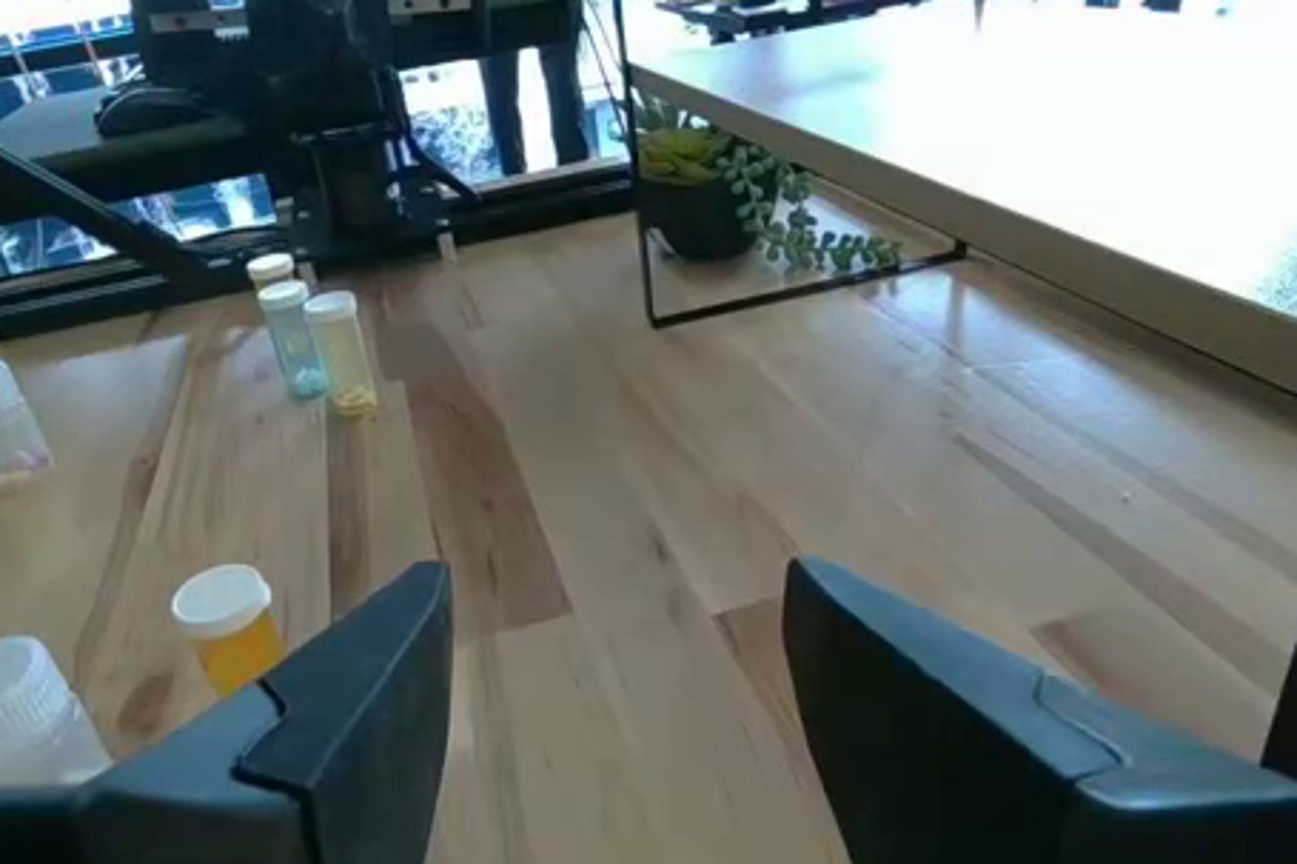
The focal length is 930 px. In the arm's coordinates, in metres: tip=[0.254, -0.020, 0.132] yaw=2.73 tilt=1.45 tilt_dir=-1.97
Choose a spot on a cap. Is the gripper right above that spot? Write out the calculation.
Cap: pixel (283, 295)
Spot straight below the gripper: below the picture
Offset right in the picture ≈ -0.162 m
Offset up in the picture ≈ 0.383 m
Picture right, in the arm's axes = (cos(yaw), sin(yaw)) = (cos(2.73), sin(2.73)) = (-0.916, 0.400)
Picture up, in the arm's axes = (-sin(yaw), cos(yaw)) = (-0.400, -0.916)
Move = offset right * picture right + offset up * picture up = -0.162 * (-0.916, 0.400) + 0.383 * (-0.400, -0.916) = (-0.005, -0.416) m
Target = tip + move = (0.254, -0.020) + (-0.005, -0.416) = (0.249, -0.436) m
Length of the move = sqrt((-0.005)^2 + (-0.416)^2) = 0.416 m
Lined up (within 0.02 m)? 0.416 >= 0.02, so no
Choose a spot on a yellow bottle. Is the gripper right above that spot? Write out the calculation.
Yellow bottle: pixel (226, 597)
Spot straight below the gripper: below the picture
Offset right in the picture ≈ -0.115 m
Offset up in the picture ≈ 0.126 m
Picture right, in the arm's axes = (cos(yaw), sin(yaw)) = (cos(2.73), sin(2.73)) = (-0.916, 0.400)
Picture up, in the arm's axes = (-sin(yaw), cos(yaw)) = (-0.400, -0.916)
Move = offset right * picture right + offset up * picture up = -0.115 * (-0.916, 0.400) + 0.126 * (-0.400, -0.916) = (0.055, -0.161) m
Target = tip + move = (0.254, -0.020) + (0.055, -0.161) = (0.309, -0.181) m
Length of the move = sqrt(0.055^2 + (-0.161)^2) = 0.170 m
Lined up (within 0.02 m)? 0.170 >= 0.02, so no
